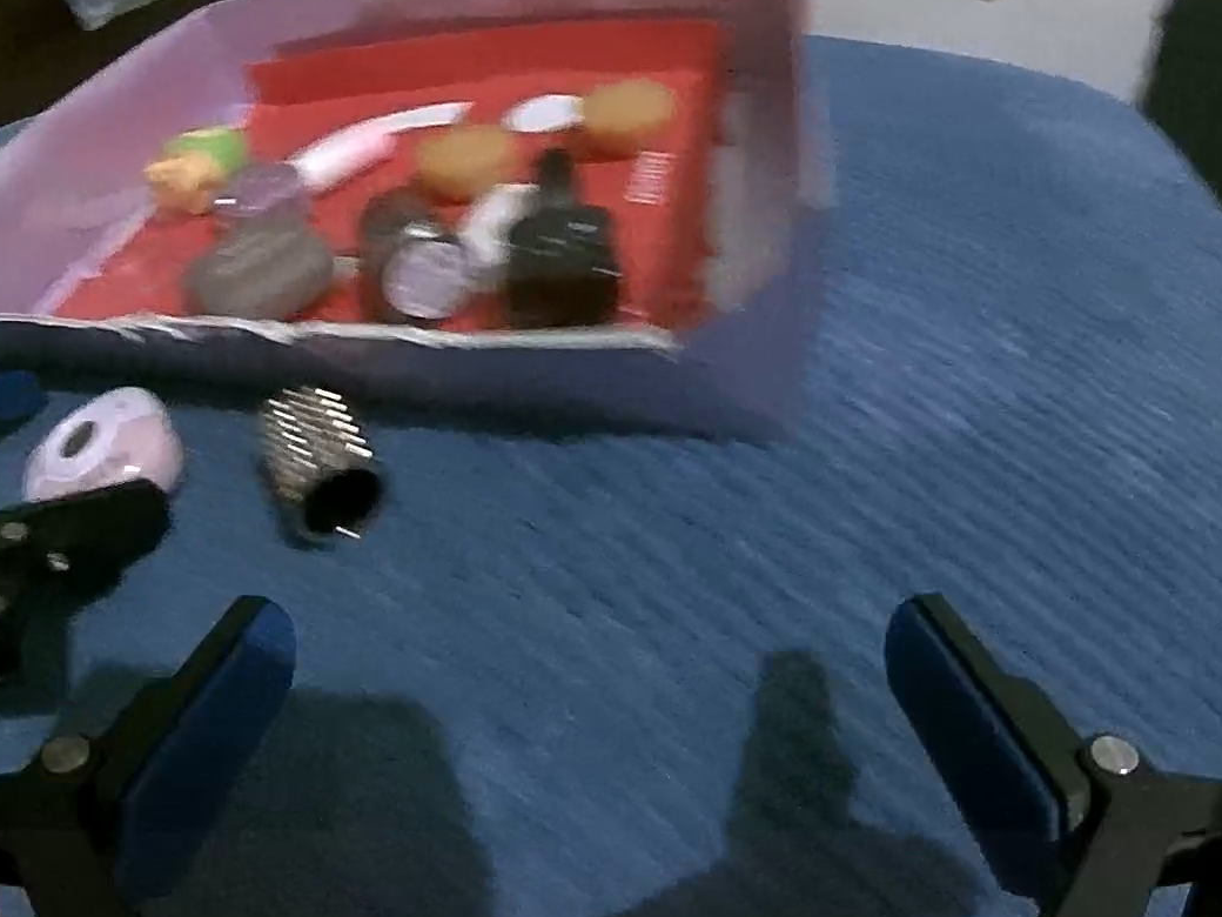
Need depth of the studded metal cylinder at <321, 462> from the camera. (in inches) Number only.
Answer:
5.9
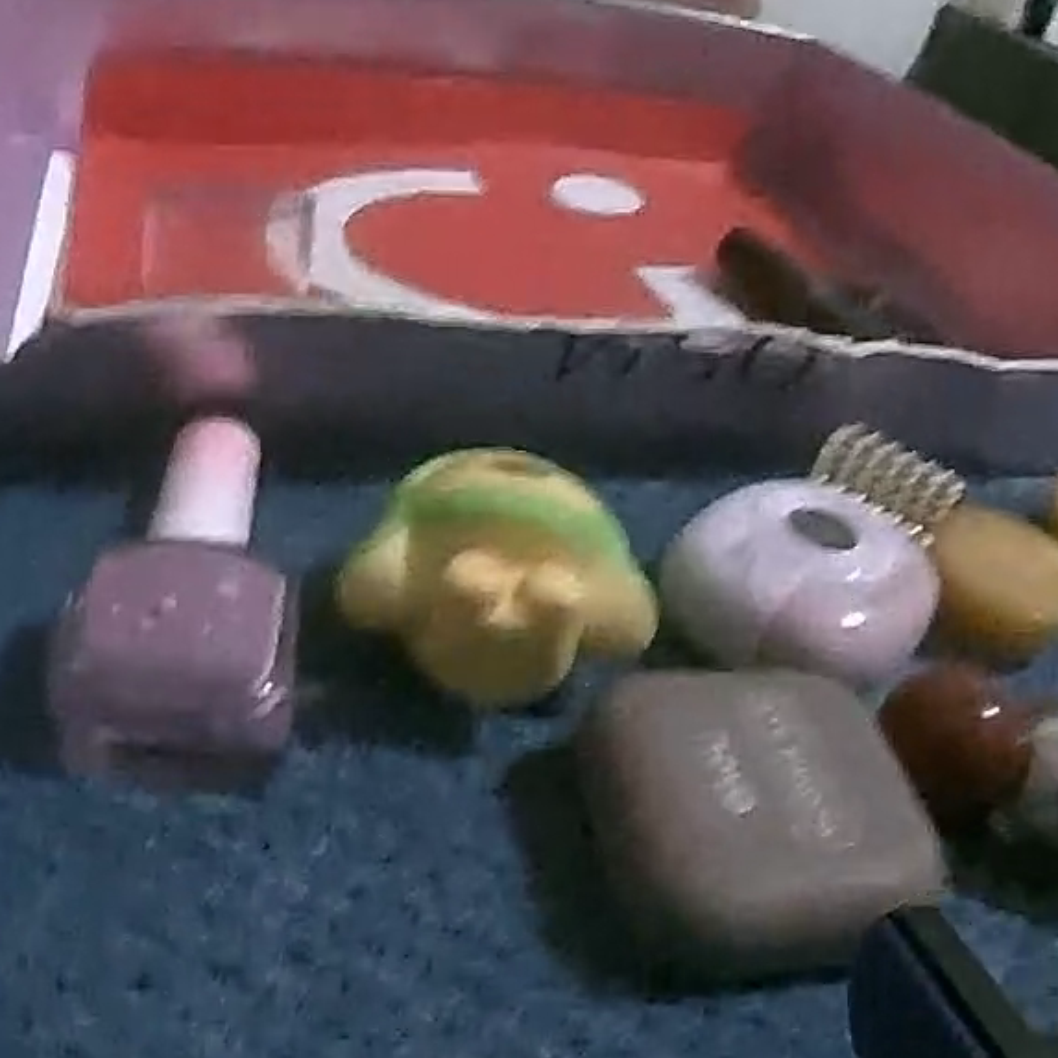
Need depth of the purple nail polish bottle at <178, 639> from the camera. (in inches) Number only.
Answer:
6.2
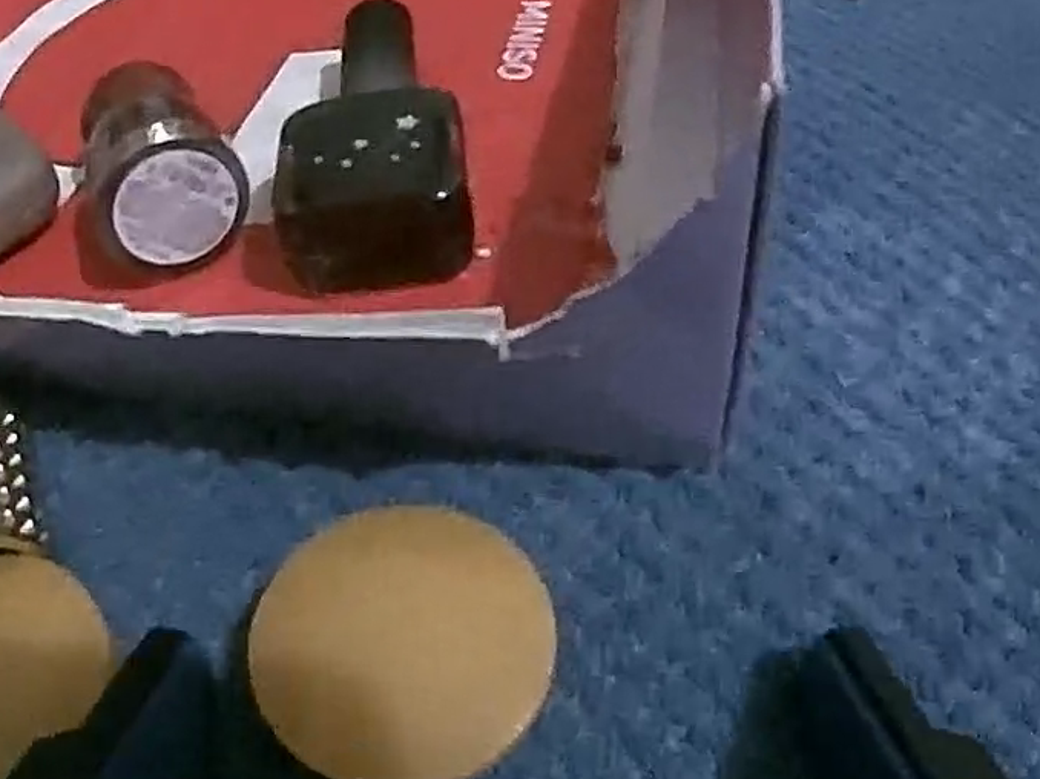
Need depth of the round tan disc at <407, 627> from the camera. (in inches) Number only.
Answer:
4.4
